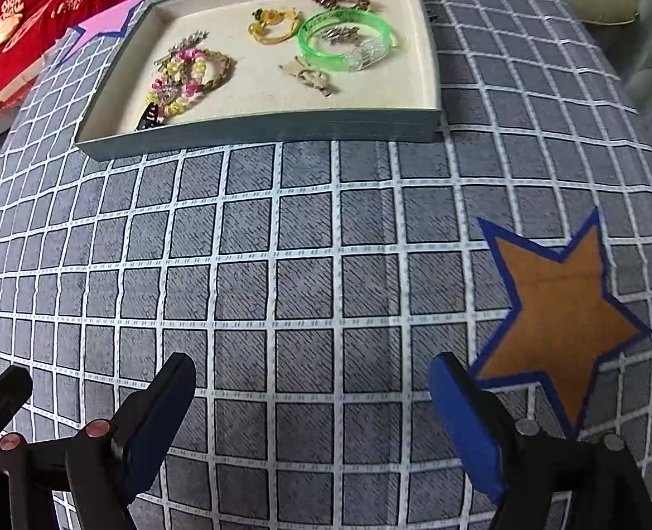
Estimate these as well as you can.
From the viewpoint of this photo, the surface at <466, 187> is 207mm away.
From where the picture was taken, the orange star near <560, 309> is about 180mm away.
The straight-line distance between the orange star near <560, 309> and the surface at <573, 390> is 53mm.
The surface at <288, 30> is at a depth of 262mm.
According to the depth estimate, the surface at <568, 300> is 180mm from the camera.
